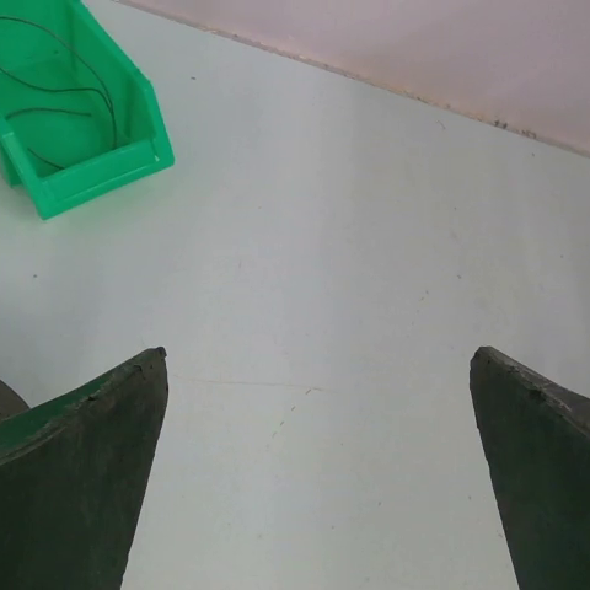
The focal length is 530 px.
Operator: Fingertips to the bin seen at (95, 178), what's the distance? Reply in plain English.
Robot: 34.1cm from the fingertips.
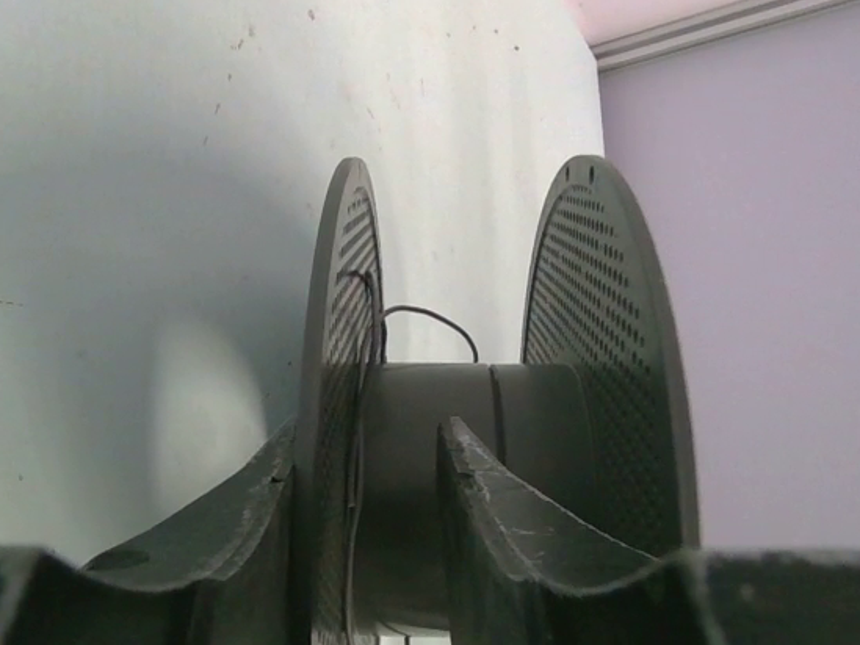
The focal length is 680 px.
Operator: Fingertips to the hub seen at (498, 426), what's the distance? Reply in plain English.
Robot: 3.9cm from the fingertips.
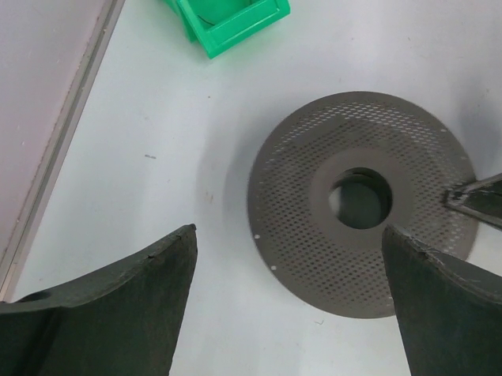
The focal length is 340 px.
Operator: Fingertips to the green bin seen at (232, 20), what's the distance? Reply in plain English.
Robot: 32.7cm from the fingertips.
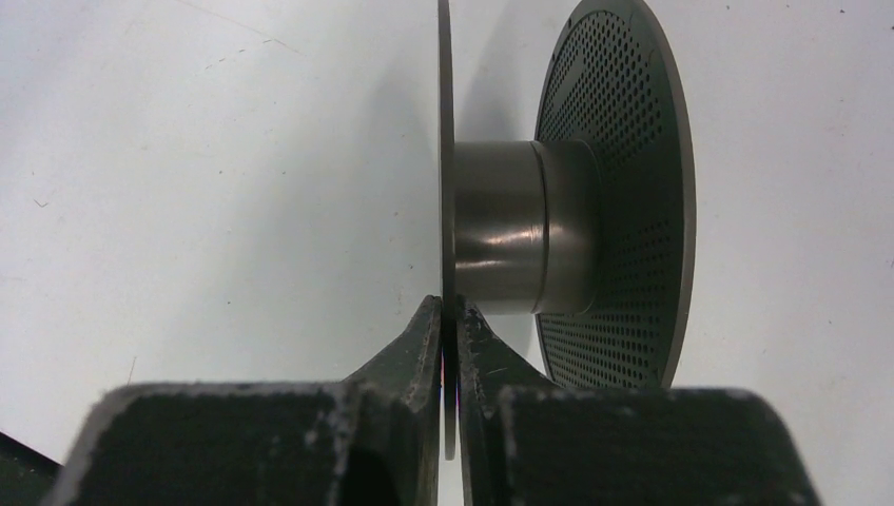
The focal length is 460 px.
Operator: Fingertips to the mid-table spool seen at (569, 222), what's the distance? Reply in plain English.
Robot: 6.8cm from the fingertips.
